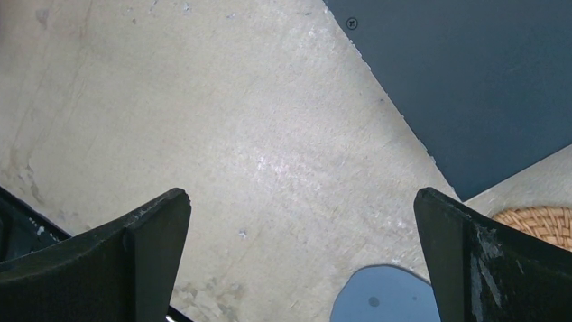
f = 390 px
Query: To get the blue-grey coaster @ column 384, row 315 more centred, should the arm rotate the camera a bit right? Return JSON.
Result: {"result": "yes"}
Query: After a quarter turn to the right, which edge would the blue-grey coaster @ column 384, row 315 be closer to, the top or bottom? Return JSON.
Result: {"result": "bottom"}
